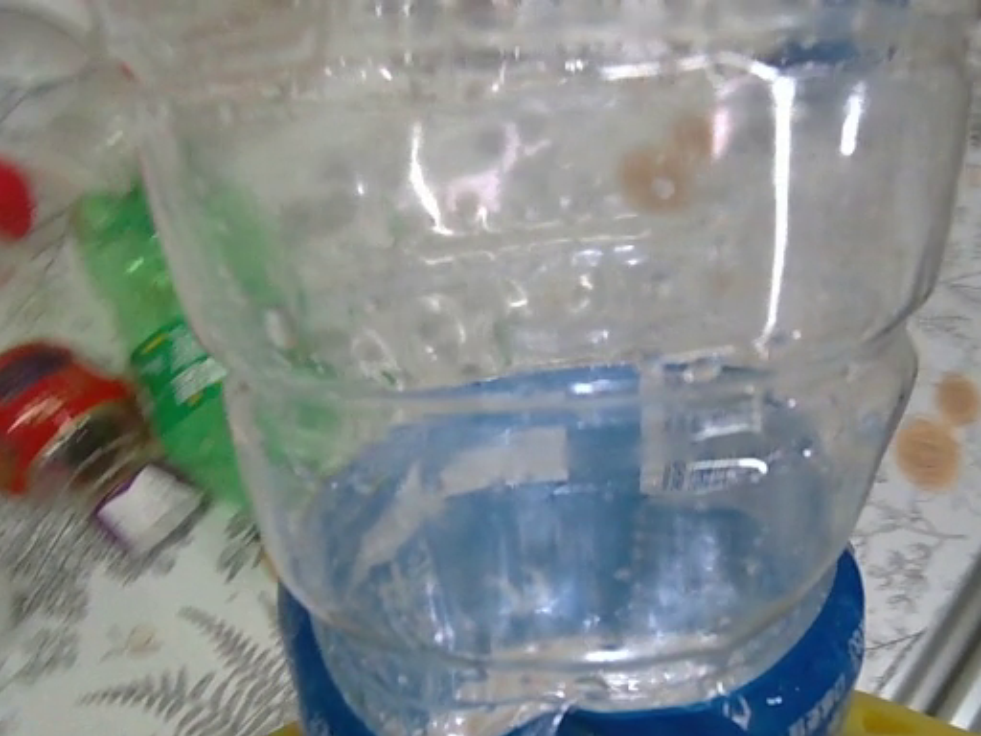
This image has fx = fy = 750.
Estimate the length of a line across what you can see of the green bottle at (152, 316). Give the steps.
Physical span ~ 12.7 cm
Endpoints: (99, 192), (233, 503)
Apparent span = sqrt((233 - 99)**2 + (503 - 192)**2) = 339 px
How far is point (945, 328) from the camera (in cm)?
41.4
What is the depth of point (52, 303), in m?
0.302
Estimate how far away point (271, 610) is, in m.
0.290
